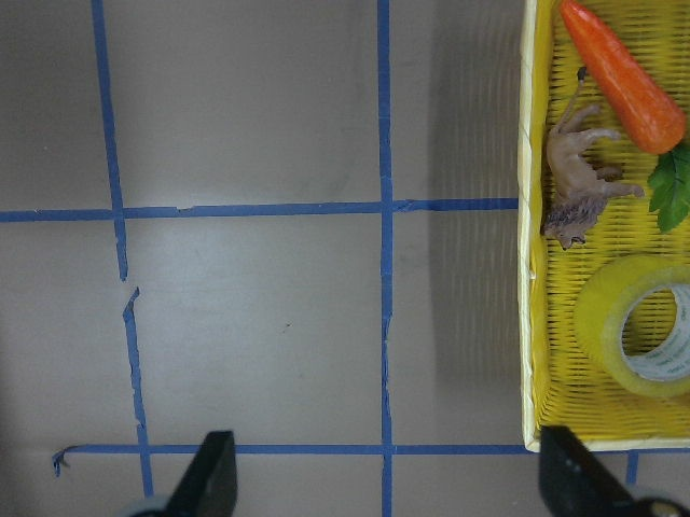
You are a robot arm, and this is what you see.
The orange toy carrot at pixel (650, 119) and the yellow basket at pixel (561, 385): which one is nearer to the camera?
The orange toy carrot.
